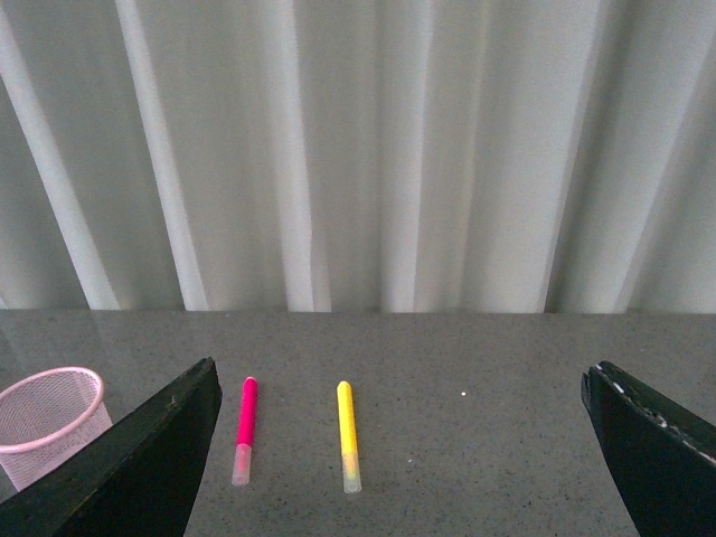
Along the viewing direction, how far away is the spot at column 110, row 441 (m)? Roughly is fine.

0.07 m

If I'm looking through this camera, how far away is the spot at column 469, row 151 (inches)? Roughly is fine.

22 in

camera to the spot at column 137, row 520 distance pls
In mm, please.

71 mm

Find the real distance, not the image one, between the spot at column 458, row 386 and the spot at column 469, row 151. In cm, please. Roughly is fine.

29 cm

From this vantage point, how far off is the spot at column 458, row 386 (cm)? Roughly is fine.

51 cm

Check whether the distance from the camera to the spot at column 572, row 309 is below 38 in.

yes

